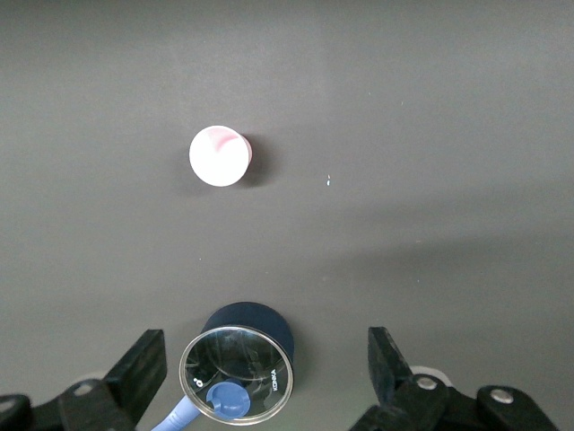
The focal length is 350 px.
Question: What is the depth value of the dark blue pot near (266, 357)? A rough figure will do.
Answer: 53 cm from the camera.

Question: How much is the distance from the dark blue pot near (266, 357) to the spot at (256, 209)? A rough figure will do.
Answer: Just about 23 cm.

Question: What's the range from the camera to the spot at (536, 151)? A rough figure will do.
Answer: Looks like 48 cm.

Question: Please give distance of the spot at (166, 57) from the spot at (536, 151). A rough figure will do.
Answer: Just about 54 cm.

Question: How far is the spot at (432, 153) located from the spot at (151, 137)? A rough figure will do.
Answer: I get 41 cm.

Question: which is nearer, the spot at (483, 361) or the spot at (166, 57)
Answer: The spot at (166, 57) sits closer.

